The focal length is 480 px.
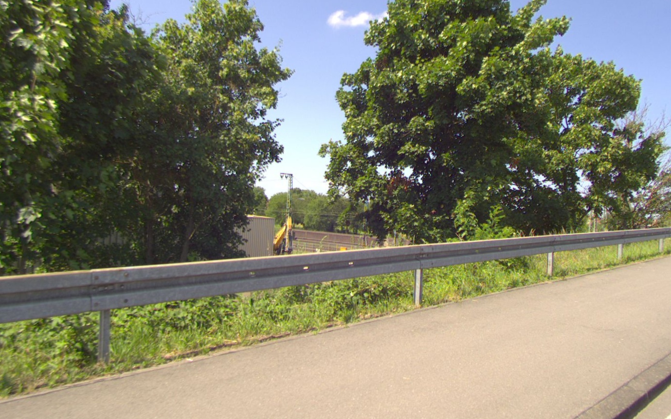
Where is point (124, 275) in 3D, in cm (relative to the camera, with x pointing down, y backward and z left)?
(109, -814, 360)

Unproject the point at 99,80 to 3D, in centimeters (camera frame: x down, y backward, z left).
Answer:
(-162, -617, 308)

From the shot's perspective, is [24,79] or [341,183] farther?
[341,183]

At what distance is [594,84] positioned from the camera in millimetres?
20457

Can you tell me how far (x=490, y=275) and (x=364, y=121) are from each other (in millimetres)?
8041

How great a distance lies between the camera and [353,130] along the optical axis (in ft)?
49.0

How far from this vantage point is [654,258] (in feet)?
39.5

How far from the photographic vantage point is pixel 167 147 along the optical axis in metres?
7.39

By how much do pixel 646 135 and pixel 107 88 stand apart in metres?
27.5

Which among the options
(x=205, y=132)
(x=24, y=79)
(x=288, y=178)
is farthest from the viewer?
(x=288, y=178)

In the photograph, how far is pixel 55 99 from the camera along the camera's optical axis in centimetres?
553

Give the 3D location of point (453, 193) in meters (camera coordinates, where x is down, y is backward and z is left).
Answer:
(-0.49, -15.62, -3.77)

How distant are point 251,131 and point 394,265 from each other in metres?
3.72

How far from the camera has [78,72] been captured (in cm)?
585

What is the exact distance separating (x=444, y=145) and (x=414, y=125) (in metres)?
1.58

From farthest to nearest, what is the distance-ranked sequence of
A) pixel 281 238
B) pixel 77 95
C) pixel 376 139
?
1. pixel 281 238
2. pixel 376 139
3. pixel 77 95

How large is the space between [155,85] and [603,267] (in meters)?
9.28

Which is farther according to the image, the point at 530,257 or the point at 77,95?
the point at 530,257

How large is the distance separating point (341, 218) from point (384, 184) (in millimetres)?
2382

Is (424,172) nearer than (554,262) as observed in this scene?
No

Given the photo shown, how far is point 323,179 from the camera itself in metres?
17.2

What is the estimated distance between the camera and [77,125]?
5856mm

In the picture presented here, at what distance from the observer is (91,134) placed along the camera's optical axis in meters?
5.99
